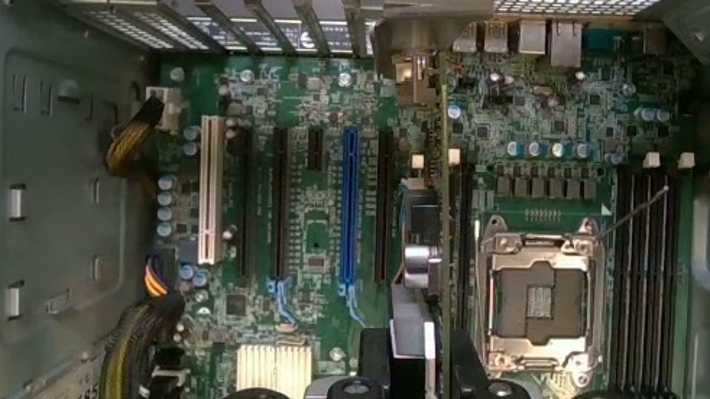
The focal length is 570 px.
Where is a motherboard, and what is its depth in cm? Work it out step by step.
Position in the image: (302, 159)
Endpoints: (154, 218), (688, 214)
Size in the image = √((688 - 154)² + (218 - 214)²) = 534 px
Real size ≈ 31.7 cm
Distance = focal length × real size / size in the image = 570 × 31.7 / 534 = 33.8 cm
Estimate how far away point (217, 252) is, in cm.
33.4
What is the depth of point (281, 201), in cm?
33.7
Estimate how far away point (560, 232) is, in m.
0.339
